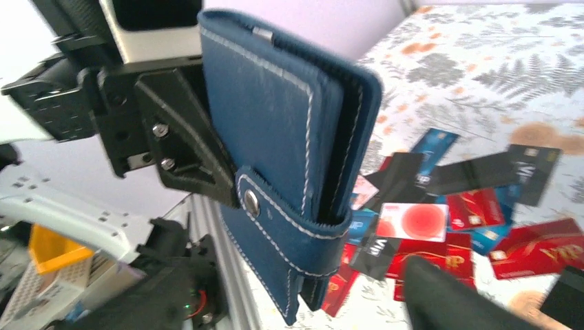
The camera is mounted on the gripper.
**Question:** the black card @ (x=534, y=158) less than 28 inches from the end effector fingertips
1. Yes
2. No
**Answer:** 1. Yes

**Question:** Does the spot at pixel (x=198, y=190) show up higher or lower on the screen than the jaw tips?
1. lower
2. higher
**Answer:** 2. higher

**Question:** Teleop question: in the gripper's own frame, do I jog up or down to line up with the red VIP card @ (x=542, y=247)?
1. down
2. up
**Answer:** 1. down

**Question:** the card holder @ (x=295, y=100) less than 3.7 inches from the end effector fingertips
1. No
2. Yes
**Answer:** 2. Yes

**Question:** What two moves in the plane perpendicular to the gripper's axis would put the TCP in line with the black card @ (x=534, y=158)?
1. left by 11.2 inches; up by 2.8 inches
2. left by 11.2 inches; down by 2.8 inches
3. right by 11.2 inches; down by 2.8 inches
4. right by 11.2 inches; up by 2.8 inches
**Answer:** 3. right by 11.2 inches; down by 2.8 inches

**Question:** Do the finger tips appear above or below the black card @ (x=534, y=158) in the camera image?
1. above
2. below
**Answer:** 2. below

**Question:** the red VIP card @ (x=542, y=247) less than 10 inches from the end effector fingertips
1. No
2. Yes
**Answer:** 1. No

